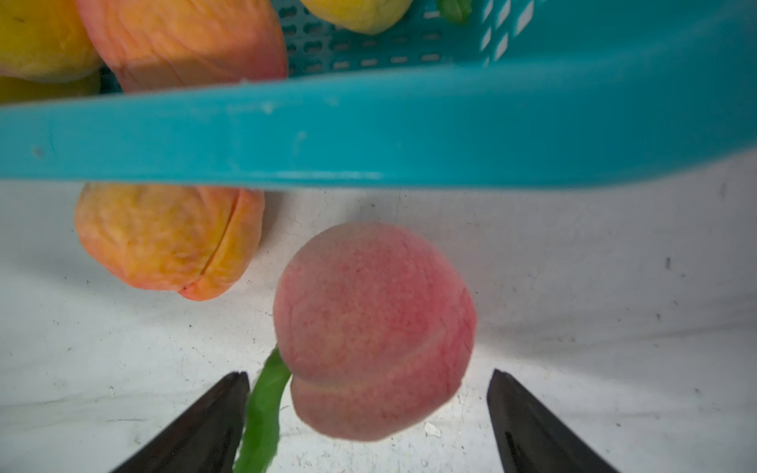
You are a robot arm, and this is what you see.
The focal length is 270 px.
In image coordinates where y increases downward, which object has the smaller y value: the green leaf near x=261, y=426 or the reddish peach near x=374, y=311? the reddish peach
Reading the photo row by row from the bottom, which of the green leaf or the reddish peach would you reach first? the green leaf
